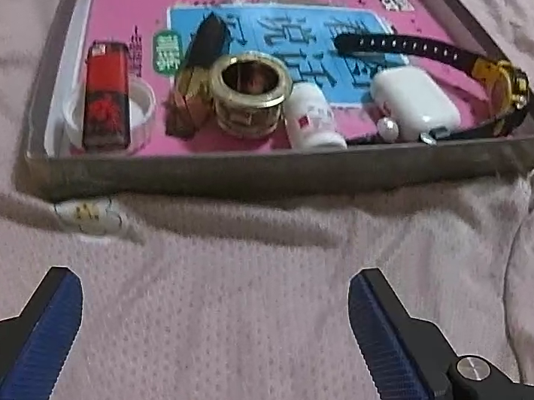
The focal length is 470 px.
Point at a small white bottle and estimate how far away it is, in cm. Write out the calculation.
Pixel: (314, 119)
Endpoints: (286, 129), (331, 110)
Size in the image = √((331 - 286)² + (129 - 110)²) = 49 px
Physical size ≈ 2.5 cm
Depth = focal length × physical size / size in the image = 470 × 2.5 / 49 = 24.0 cm
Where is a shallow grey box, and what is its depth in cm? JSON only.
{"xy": [280, 170], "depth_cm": 21.4}
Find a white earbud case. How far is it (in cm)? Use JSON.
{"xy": [416, 102], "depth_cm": 24.8}
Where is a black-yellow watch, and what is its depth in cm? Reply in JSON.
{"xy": [499, 82], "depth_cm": 25.9}
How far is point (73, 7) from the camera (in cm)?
30.2
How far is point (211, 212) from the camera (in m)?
0.219
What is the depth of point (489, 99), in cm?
27.3
